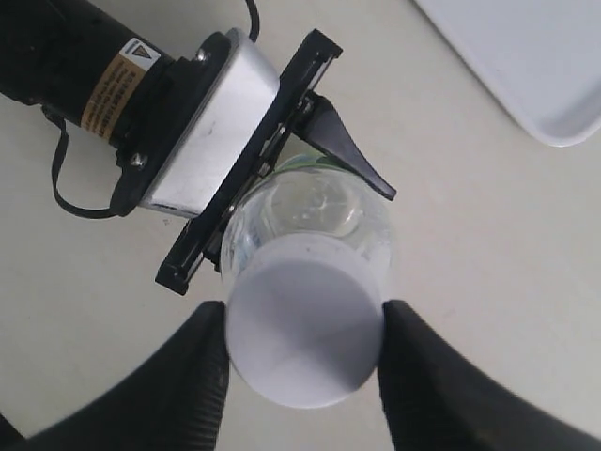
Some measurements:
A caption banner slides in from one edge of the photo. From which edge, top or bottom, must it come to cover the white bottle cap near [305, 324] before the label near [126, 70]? bottom
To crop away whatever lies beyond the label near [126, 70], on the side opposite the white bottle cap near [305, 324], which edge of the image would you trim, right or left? left
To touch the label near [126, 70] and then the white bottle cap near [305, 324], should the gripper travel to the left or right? right
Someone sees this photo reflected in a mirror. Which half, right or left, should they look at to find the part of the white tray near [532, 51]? left
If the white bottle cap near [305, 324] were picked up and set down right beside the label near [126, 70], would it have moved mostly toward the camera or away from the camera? away from the camera
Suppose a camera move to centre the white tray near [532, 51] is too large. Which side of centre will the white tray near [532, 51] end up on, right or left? left
